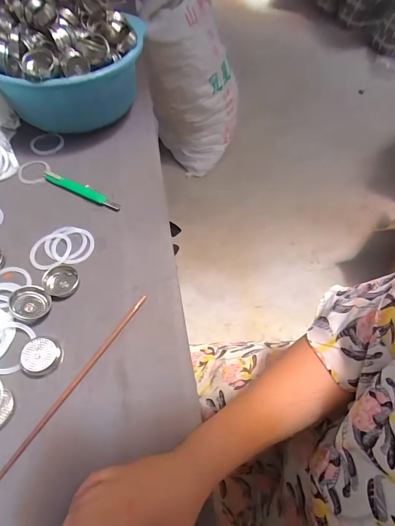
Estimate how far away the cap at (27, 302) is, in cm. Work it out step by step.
Edges: (8, 303), (52, 303)
Actual size ~ 5.4 cm
Apparent size = 52 - 8 = 44 px
Focal length ~ 290 px
Depth = focal length * actual size / apparent size = 290 * 5.4 / 44 = 35.6 cm
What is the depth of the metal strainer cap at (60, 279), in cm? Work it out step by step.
Edges: (41, 282), (79, 282)
Actual size ~ 5.0 cm
Apparent size = 79 - 41 = 38 px
Depth = focal length * actual size / apparent size = 290 * 5.0 / 38 = 38.2 cm
